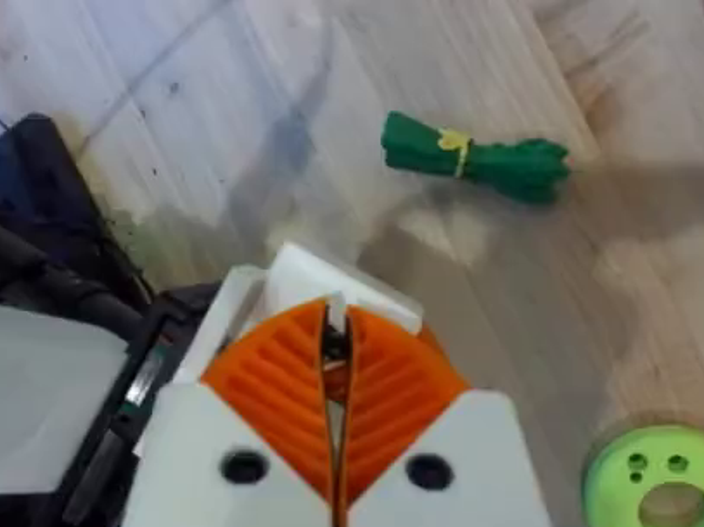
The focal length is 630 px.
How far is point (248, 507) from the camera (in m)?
0.105
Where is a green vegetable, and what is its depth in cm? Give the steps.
Location: (476, 154)
Edges: (381, 142), (566, 176)
Apparent size = √((566 - 381)² + (176 - 142)²) = 188 px
Real size ≈ 9.3 cm
Distance from the camera = focal length × real size / apparent size = 630 × 9.3 / 188 = 31.2 cm
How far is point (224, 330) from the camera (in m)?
0.191
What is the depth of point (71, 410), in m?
0.195
